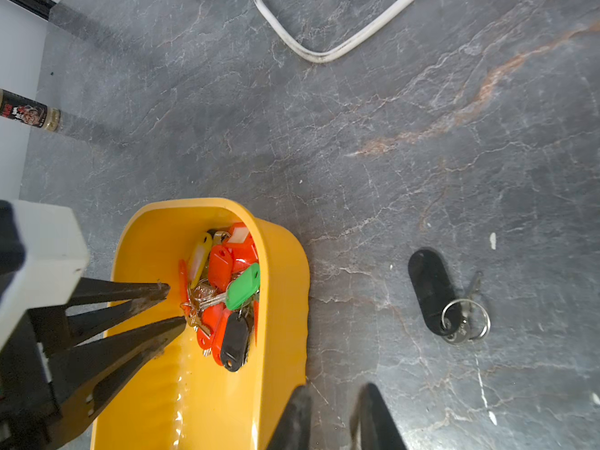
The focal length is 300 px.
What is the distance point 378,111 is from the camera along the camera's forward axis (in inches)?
8.44

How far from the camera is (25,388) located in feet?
0.510

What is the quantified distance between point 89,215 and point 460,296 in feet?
1.550

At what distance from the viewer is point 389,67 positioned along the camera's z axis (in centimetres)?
21.2

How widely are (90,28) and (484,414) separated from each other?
690mm

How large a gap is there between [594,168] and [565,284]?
5.8cm

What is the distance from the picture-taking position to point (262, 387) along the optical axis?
0.558ft

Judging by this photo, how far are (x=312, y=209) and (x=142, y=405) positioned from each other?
22.2cm

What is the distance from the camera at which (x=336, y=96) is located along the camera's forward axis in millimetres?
237

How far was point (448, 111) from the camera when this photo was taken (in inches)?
7.30

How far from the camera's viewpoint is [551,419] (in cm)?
14.1

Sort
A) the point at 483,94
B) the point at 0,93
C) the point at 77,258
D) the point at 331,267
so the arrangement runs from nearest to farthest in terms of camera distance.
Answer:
the point at 77,258, the point at 483,94, the point at 331,267, the point at 0,93

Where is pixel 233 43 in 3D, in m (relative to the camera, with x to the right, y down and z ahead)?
(-0.066, -0.173, 0.316)

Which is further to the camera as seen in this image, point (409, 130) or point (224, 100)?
point (224, 100)

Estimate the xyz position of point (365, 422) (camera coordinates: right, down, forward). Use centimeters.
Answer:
(1.8, 4.9, 8.0)

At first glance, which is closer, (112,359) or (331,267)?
(112,359)

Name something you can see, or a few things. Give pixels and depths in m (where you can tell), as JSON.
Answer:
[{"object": "mustard-yellow storage box", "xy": [211, 204]}, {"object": "black tag", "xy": [433, 296], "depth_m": 0.175}, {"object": "keys", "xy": [230, 296], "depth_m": 0.253}]

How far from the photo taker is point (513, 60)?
6.52 inches
